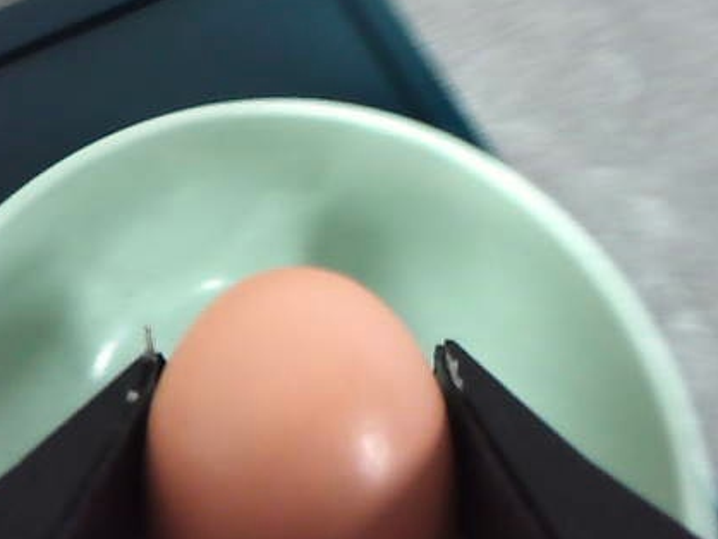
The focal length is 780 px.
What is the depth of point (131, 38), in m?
0.205
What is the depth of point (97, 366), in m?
0.170
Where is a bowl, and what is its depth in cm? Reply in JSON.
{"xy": [109, 248], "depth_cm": 15.3}
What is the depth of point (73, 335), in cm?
16.1
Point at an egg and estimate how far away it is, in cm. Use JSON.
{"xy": [301, 440], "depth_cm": 9.2}
